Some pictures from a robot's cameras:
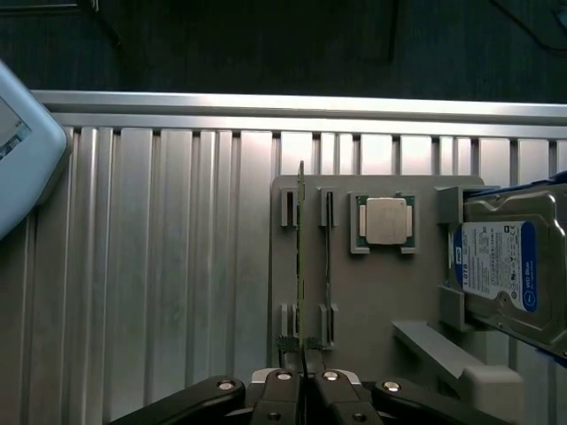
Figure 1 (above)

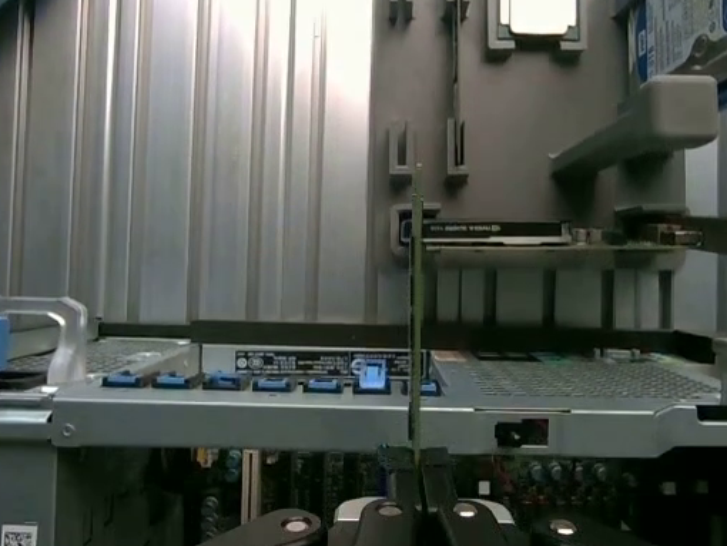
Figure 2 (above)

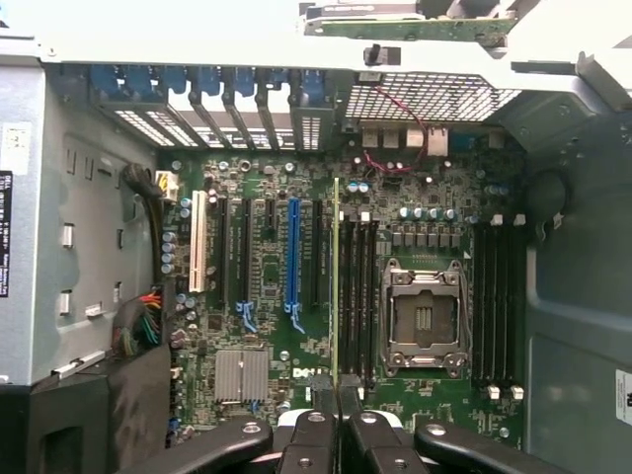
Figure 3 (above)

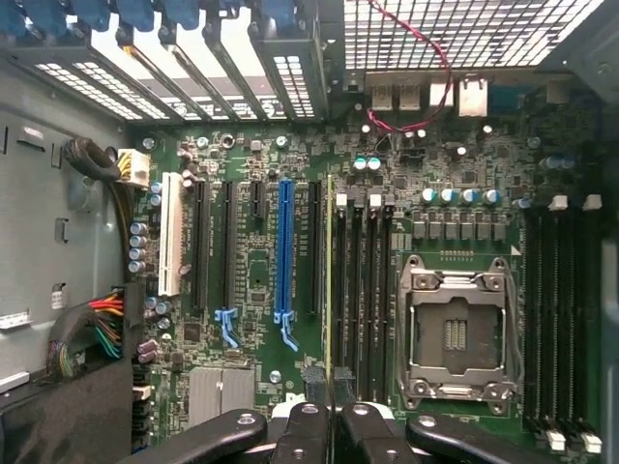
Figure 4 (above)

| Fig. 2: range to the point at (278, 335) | 361 millimetres |
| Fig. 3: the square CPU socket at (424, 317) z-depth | 343 millimetres |
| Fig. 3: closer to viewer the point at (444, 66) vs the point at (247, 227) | The point at (444, 66) |
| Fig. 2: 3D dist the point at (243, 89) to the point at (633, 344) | 307 millimetres |
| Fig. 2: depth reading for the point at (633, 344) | 353 millimetres |
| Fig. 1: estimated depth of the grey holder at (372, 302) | 334 millimetres |
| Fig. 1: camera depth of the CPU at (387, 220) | 322 millimetres |
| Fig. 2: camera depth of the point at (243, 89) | 377 millimetres |
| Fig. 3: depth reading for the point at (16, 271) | 197 millimetres |
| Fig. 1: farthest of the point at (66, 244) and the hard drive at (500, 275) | The point at (66, 244) |
